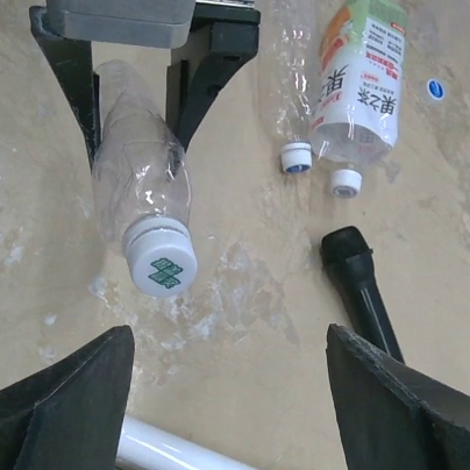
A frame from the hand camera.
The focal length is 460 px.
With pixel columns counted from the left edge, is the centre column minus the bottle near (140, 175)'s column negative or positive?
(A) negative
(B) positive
B
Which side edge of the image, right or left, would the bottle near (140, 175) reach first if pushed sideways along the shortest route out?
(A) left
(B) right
A
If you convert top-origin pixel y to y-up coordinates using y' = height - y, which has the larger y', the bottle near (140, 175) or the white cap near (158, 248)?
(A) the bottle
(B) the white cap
A
